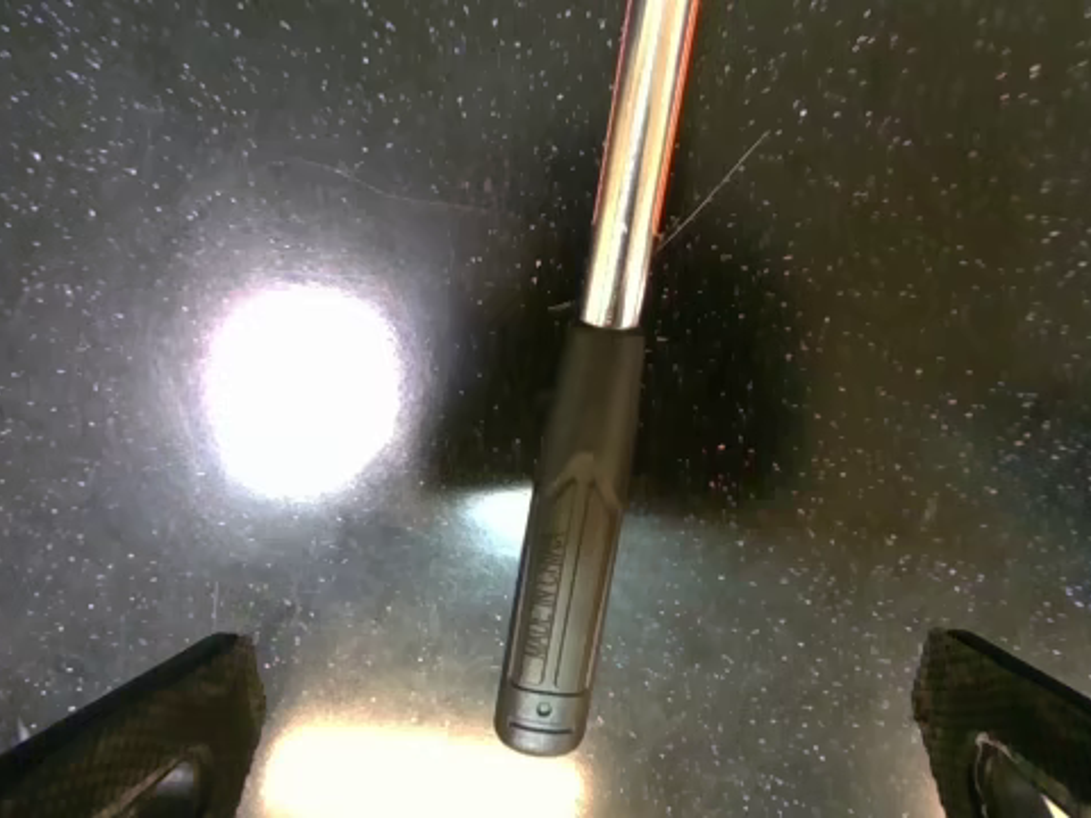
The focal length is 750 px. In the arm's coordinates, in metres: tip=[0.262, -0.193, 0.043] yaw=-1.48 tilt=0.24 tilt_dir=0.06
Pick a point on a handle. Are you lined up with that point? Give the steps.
Handle: pixel (562, 591)
Where the gripper would land: (592, 562)
Offset right in the image ≈ -0.005 m
Offset up in the image ≈ -0.007 m
Image right, in the arm's axes = (cos(yaw), sin(yaw)) = (cos(-1.48), sin(-1.48)) = (0.091, -0.996)
Image up, in the arm's axes = (-sin(yaw), cos(yaw)) = (0.996, 0.091)
Move = offset right × image right + offset up × image up = -0.005 × (0.091, -0.996) + (-0.007) × (0.996, 0.091) = (-0.007, 0.004) m
New position = tip + move = (0.262, -0.193) + (-0.007, 0.004) = (0.255, -0.189) m
Length of the move = √((-0.007)² + 0.004²) = 0.008 m
Lined up (within 0.02 m)? 0.008 < 0.02, so yes
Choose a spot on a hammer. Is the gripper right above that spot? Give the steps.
Hammer: pixel (594, 387)
Where the gripper would land: (592, 562)
Offset right in the image ≈ 0.000 m
Offset up in the image ≈ 0.029 m
Image right, in the arm's axes = (cos(yaw), sin(yaw)) = (cos(-1.48), sin(-1.48)) = (0.091, -0.996)
Image up, in the arm's axes = (-sin(yaw), cos(yaw)) = (0.996, 0.091)
Move = offset right × image right + offset up × image up = 0.000 × (0.091, -0.996) + 0.029 × (0.996, 0.091) = (0.029, 0.003) m
New position = tip + move = (0.262, -0.193) + (0.029, 0.003) = (0.291, -0.190) m
Length of the move = √(0.029² + 0.003²) = 0.029 m
Lined up (within 0.02 m)? 0.029 ≥ 0.02, so no
